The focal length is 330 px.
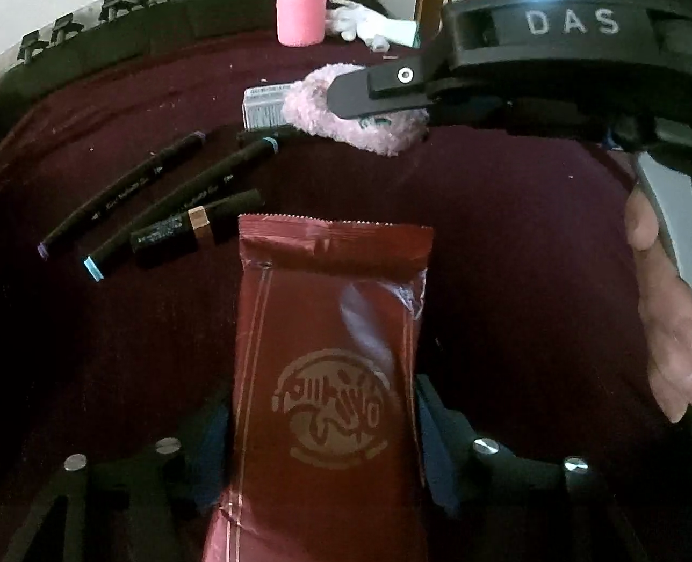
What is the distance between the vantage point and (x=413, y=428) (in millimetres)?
96

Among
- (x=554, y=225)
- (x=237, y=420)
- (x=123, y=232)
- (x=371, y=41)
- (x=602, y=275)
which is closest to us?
(x=237, y=420)

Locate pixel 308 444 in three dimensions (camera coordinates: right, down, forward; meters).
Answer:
(-0.011, 0.049, 0.089)

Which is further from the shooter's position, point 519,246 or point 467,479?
point 519,246

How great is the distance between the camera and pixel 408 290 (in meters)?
0.122

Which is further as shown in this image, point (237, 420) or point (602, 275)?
point (602, 275)

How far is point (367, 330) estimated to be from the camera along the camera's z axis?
4.38 inches

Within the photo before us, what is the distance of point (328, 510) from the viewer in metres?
0.079

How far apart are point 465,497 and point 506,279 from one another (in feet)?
0.421

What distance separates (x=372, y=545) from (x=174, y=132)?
0.306 meters

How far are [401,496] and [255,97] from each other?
248 millimetres

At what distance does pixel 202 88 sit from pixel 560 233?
1.230 ft

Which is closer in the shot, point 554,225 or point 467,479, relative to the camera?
point 467,479

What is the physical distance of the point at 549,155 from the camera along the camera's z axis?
10.59 inches

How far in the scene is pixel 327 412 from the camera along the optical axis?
0.095m

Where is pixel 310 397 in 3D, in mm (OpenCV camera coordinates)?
(-11, 36, 96)

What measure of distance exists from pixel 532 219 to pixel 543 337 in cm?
9.4

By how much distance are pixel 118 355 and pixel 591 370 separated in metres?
0.233

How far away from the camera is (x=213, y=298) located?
5.57 inches

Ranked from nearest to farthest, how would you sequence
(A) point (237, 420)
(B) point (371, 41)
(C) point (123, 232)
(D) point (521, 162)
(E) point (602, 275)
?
(A) point (237, 420), (C) point (123, 232), (E) point (602, 275), (D) point (521, 162), (B) point (371, 41)

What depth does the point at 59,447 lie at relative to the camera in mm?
88

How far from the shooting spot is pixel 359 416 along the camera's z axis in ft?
0.312

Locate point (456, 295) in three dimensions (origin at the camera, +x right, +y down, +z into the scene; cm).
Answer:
(5.4, 0.7, 15.3)
